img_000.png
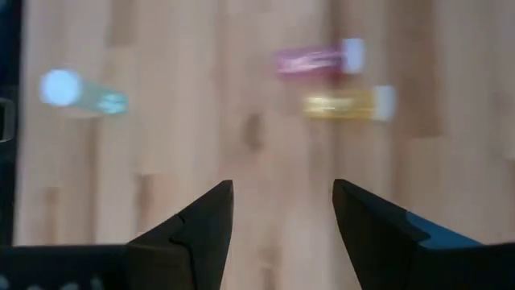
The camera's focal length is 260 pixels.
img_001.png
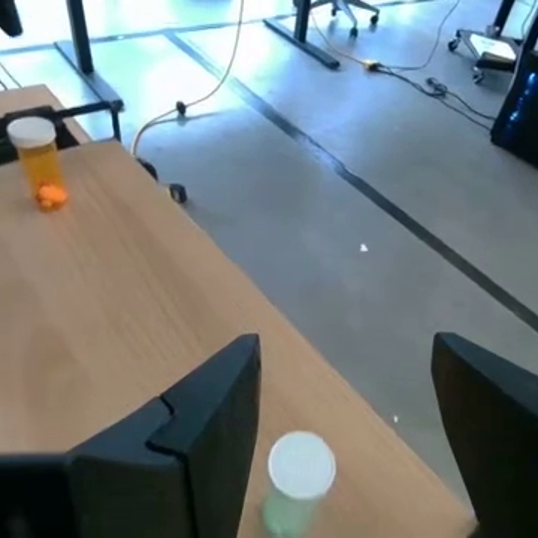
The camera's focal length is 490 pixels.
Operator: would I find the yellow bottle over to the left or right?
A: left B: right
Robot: A: left
